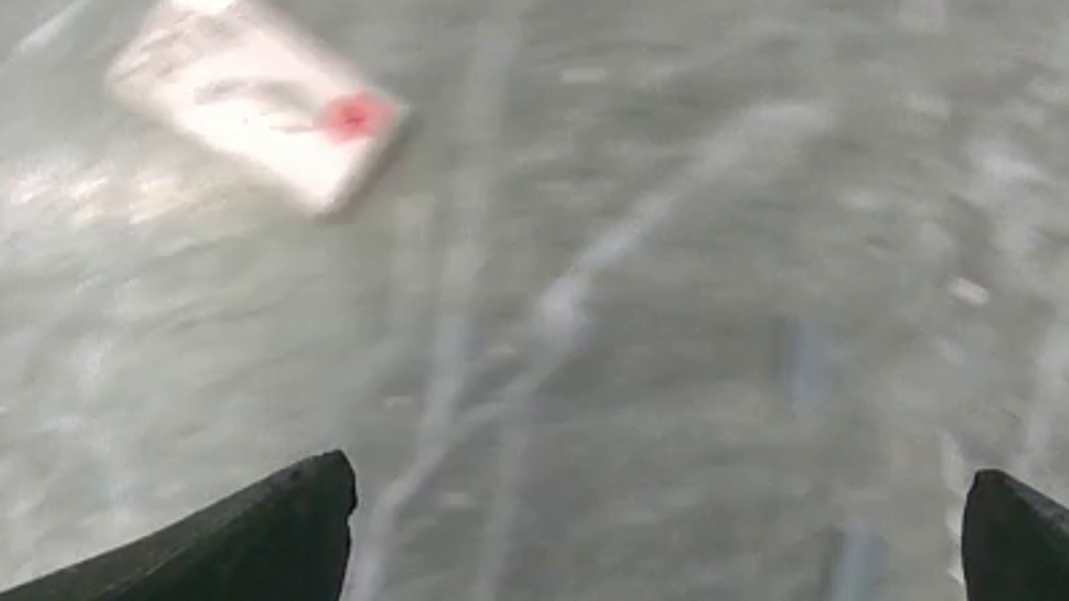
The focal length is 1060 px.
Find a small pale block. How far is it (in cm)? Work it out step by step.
Pixel: (219, 68)
Edges: (220, 151), (305, 33)
Apparent size = sqrt((305 - 220)**2 + (151 - 33)**2) = 145 px
True size ~ 3.3 cm
Distance = focal length * true size / apparent size = 1060 * 3.3 / 145 = 24.1 cm
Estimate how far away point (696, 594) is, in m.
0.292
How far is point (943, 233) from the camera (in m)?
0.308
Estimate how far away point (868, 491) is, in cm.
30.6
